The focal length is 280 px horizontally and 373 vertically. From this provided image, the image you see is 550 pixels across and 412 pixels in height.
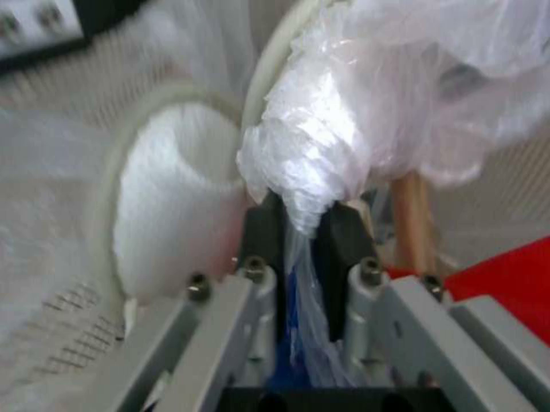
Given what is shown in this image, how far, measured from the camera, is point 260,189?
0.406ft

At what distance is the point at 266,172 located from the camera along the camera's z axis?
11.9 centimetres

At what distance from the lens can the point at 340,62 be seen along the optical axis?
4.58 inches

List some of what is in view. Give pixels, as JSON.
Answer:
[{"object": "white slipper", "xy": [172, 201]}]

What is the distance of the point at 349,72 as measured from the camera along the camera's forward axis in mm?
116

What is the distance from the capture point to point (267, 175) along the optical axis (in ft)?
0.390
